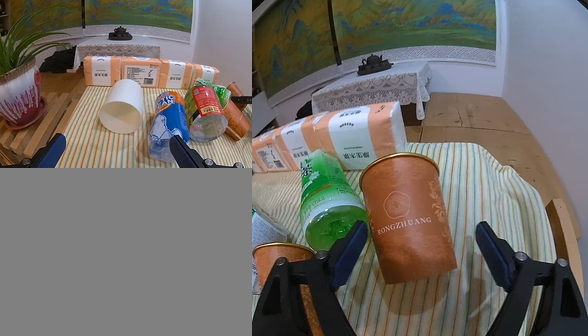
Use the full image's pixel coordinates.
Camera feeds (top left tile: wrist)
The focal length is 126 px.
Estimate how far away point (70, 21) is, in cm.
143.5
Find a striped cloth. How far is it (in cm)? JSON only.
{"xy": [107, 162], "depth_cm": 18.2}
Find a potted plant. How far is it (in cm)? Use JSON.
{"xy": [15, 96], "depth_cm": 19.5}
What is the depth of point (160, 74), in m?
0.359
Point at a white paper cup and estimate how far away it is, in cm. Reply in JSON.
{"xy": [122, 107], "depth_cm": 20.4}
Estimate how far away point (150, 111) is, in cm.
29.0
